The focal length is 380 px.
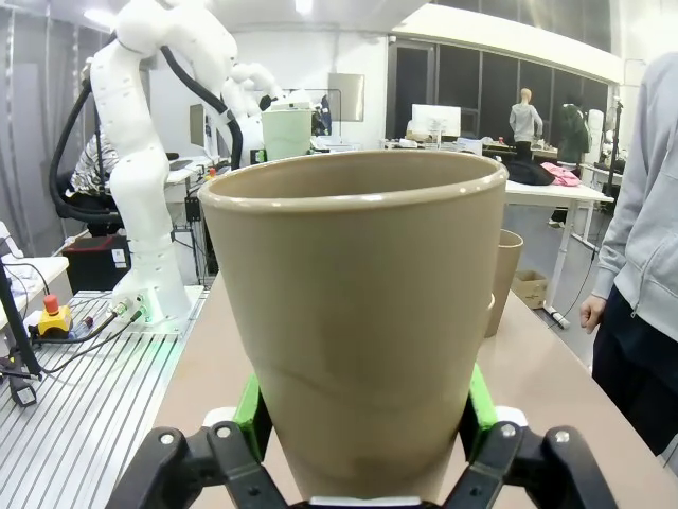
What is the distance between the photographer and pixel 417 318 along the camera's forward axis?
2.80 inches

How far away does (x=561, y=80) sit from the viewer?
5156mm

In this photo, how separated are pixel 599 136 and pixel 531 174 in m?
4.470

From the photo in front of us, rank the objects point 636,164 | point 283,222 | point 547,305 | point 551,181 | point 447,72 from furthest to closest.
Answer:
1. point 447,72
2. point 547,305
3. point 551,181
4. point 636,164
5. point 283,222

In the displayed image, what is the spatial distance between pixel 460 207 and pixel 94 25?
5.493 metres

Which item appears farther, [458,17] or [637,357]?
[458,17]

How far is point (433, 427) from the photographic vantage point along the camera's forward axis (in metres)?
0.092

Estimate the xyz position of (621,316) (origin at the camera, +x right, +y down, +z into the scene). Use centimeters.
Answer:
(59.2, 9.8, 64.5)

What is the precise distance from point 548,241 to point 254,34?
5043 mm

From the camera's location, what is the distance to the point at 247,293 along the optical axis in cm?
7.6

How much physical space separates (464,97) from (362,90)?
5.727ft

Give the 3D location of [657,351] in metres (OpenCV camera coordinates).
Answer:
(0.607, 0.156, 0.536)

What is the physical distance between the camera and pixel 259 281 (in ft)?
0.235

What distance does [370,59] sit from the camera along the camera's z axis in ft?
17.554

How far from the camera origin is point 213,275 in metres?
2.617

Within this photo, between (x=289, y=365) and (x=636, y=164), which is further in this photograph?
(x=636, y=164)

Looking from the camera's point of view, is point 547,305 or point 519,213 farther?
point 519,213

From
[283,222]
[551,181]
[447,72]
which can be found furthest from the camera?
[447,72]

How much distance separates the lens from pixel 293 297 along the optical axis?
7.0cm

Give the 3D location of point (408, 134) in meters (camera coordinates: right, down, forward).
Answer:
(1.003, -1.952, 5.220)

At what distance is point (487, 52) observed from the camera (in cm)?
538.1

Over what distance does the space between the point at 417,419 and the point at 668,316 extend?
2.326ft

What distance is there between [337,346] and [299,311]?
10 millimetres
